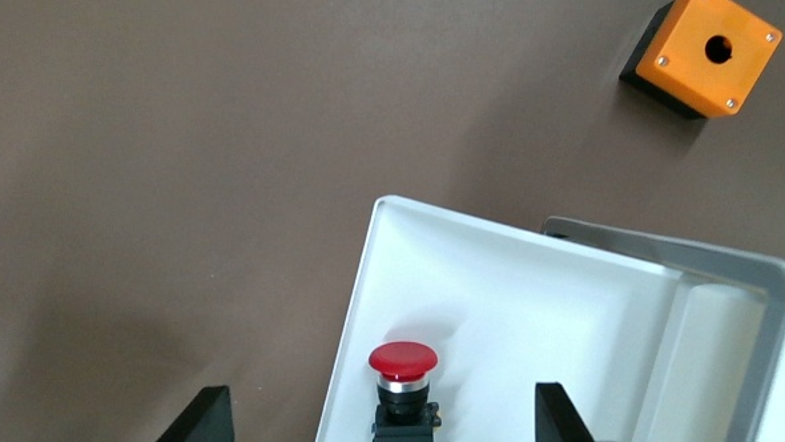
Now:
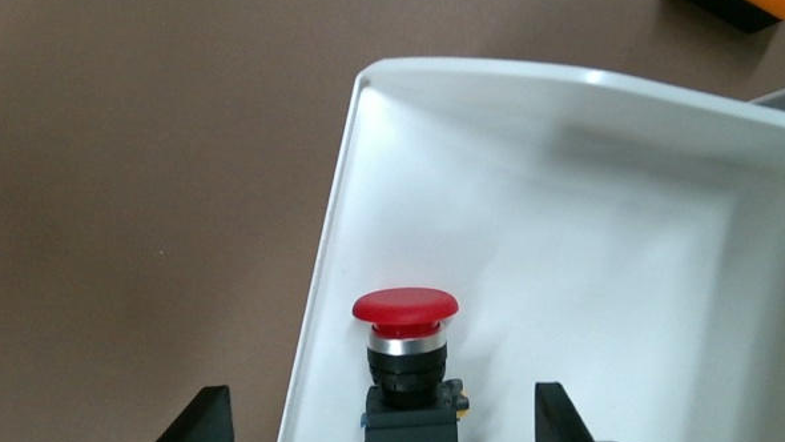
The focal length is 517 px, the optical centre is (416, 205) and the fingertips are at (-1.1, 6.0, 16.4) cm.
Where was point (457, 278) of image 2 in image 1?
[437, 337]
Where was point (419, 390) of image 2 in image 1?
[410, 413]
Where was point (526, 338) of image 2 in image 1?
[483, 376]
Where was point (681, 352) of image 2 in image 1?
[586, 389]
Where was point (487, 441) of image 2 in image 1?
out of view
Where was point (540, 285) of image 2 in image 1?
[495, 342]
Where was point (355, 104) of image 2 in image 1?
[375, 216]
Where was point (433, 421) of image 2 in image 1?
[417, 433]
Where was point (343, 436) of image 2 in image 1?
[359, 436]
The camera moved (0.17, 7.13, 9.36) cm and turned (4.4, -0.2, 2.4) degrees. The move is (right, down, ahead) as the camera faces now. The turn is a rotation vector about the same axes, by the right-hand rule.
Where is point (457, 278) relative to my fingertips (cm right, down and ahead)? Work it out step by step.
In image 1: (437, 337)
Lens distortion: small
Without the rotation = (437, 337) rotated by (-4.4, 0.2, -2.4) degrees = (446, 379)
Shift in y = 379 - 278 = 101 px
Pixels from centre = 379 - 205 = 174 px
Depth = (focal length * move down - pixels from centre * move ahead) / shift = (517 * 7.13 - 174 * 9.36) / 101 = (3686.21 - 1628.64) / 101 = 2057.57 / 101 = 20.4 cm
Right of the camera = (x - centre x) * depth / focal length = (457 - 416) * 20.4 / 517 = 1.6 cm
Down from the camera = (y - centre y) * depth / focal length = (278 - 205) * 20.4 / 517 = 2.9 cm
From the fingertips = (right, down, depth) - fingertips = (1.6, 2.9, 20.4) - (-1.1, 6.0, 16.4) = (2.7, -3.1, 4.0) cm
Is that point where the fingertips would close? no
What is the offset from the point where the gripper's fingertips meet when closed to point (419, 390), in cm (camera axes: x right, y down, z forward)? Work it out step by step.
In image 1: (410, 413)
Lens distortion: small
Without the rotation = (410, 413) rotated by (-4.4, 0.2, -2.4) degrees = (421, 461)
Shift in y = 461 - 390 = 71 px
Pixels from centre = 461 - 205 = 256 px
Depth = (focal length * move down - pixels from centre * move ahead) / shift = (517 * 7.13 - 256 * 9.36) / 71 = (3686.21 - 2396.16) / 71 = 1290.05 / 71 = 18.2 cm
Right of the camera = (x - centre x) * depth / focal length = (419 - 416) * 18.2 / 517 = 0.1 cm
Down from the camera = (y - centre y) * depth / focal length = (390 - 205) * 18.2 / 517 = 6.5 cm
From the fingertips = (right, down, depth) - fingertips = (0.1, 6.5, 18.2) - (-1.1, 6.0, 16.4) = (1.2, 0.5, 1.8) cm
Is that point where the fingertips would close? no
